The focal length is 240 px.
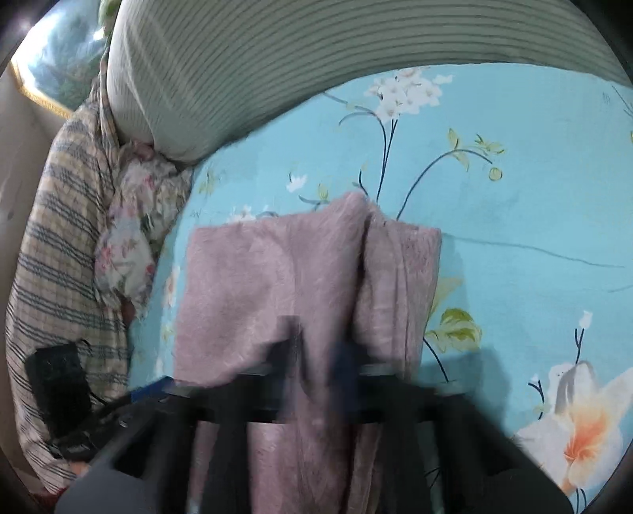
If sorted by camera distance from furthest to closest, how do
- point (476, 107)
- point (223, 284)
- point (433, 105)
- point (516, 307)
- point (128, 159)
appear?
1. point (128, 159)
2. point (223, 284)
3. point (433, 105)
4. point (476, 107)
5. point (516, 307)

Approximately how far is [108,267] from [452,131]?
687mm

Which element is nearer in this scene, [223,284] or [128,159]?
[223,284]

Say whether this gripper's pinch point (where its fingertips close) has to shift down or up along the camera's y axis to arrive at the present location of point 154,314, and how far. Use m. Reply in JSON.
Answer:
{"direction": "down", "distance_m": 0.074}

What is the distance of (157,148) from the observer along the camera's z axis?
1.468ft

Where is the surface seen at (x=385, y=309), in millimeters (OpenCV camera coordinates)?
(34, 23, 109)

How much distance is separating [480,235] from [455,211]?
1.9 centimetres

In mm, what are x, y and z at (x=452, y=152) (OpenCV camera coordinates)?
(82, -64, 116)

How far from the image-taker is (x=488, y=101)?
99 mm

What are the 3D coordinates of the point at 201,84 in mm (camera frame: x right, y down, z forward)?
(-149, -233, 234)

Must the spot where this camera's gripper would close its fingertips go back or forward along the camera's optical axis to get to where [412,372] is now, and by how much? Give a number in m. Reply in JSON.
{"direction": "back", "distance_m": 0.022}

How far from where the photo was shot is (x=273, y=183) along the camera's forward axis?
0.722 feet

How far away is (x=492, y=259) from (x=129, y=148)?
2.249ft

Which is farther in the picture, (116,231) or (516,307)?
(116,231)

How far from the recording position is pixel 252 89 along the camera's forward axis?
0.23 m

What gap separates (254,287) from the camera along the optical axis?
0.554 ft

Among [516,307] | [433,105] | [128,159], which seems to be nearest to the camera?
[516,307]

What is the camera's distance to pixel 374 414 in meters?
0.06

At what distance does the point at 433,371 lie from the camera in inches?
4.13

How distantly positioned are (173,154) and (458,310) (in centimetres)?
58.8

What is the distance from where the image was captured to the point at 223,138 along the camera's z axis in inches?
13.48

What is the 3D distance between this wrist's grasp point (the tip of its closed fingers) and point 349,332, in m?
0.02

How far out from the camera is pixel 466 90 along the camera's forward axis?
108 mm

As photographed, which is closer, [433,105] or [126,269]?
[433,105]

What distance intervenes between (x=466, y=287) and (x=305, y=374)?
90 mm

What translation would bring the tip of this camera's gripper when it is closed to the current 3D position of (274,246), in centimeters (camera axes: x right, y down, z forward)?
(-2.7, -4.6, 3.4)

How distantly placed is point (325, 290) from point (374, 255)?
0.03 m
